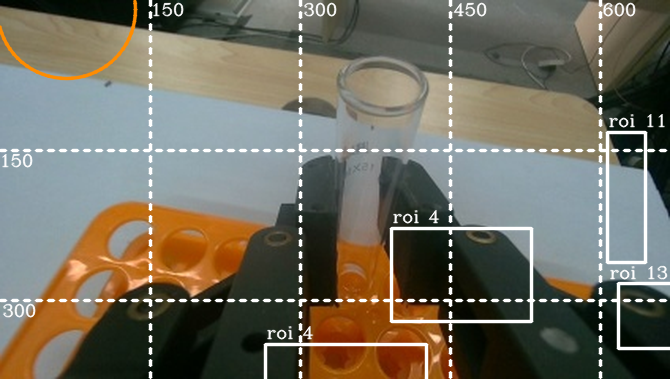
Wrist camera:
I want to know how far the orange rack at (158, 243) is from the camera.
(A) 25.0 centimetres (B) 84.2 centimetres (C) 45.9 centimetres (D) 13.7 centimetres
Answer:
D
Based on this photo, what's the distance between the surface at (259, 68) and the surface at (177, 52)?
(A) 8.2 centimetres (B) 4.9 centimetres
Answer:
A
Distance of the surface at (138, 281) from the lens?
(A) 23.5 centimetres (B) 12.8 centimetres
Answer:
B
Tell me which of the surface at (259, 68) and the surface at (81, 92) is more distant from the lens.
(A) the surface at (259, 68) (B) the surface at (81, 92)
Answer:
A
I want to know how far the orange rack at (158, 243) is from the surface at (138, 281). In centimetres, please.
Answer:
1.6 centimetres.
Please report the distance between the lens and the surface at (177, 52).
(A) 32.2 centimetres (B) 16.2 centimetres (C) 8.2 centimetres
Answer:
A
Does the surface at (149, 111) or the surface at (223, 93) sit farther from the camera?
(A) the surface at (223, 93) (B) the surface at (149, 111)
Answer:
A
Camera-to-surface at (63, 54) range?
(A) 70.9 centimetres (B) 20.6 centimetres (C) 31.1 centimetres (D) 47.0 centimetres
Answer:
C
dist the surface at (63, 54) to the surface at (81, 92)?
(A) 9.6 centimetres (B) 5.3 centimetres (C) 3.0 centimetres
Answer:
A
